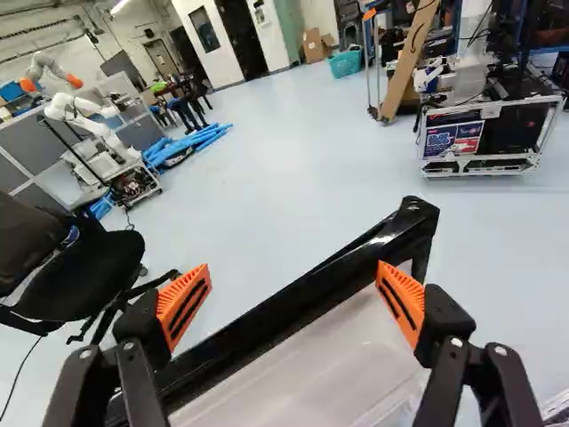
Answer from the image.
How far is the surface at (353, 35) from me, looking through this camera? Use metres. around 3.693 metres
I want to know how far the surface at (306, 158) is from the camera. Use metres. around 2.046 metres
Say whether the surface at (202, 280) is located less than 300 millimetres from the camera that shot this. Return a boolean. true
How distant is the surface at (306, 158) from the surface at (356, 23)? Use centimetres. around 329.0 centimetres
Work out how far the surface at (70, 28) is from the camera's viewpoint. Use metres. around 5.143 metres
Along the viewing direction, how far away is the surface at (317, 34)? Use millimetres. around 5177 millimetres
